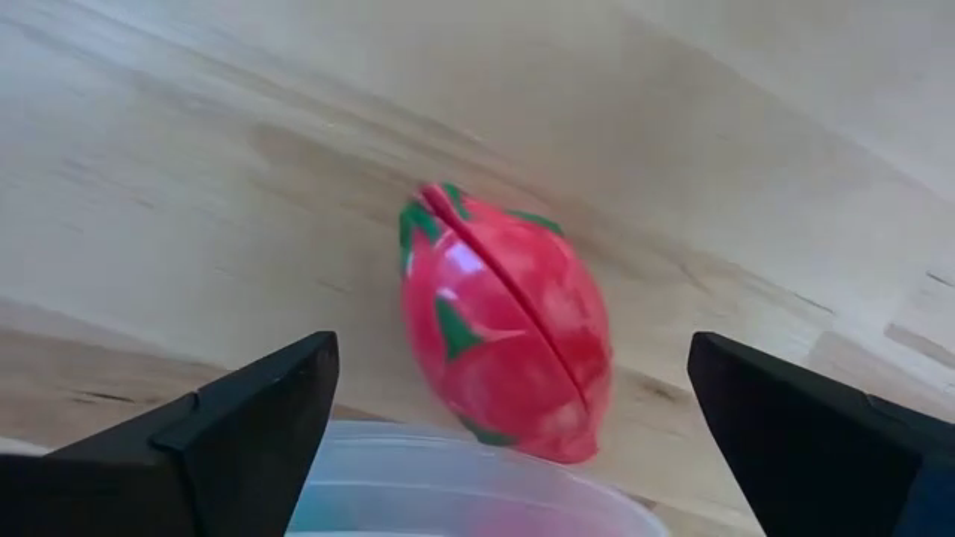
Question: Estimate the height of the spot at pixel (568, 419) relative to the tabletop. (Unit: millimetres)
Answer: 45 millimetres

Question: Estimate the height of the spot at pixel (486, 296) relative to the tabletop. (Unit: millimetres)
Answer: 40 millimetres

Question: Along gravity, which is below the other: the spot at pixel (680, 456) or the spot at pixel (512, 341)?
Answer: the spot at pixel (680, 456)

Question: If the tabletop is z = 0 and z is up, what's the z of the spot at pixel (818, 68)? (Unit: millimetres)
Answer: 0 millimetres

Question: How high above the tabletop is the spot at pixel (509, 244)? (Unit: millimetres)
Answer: 32 millimetres

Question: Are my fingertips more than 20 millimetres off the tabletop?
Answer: yes

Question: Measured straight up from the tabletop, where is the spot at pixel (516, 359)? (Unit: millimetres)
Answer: 45 millimetres

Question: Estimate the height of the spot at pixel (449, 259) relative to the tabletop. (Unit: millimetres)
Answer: 33 millimetres

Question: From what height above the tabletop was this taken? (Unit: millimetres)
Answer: 140 millimetres

